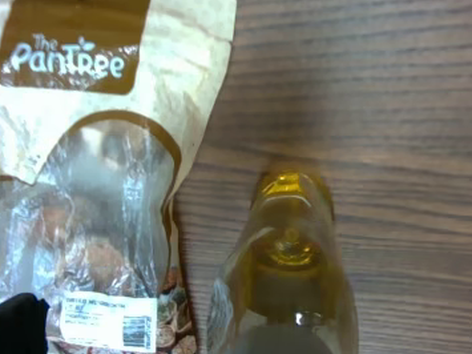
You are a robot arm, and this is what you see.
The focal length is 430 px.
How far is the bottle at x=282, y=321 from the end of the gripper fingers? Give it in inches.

0.2 in

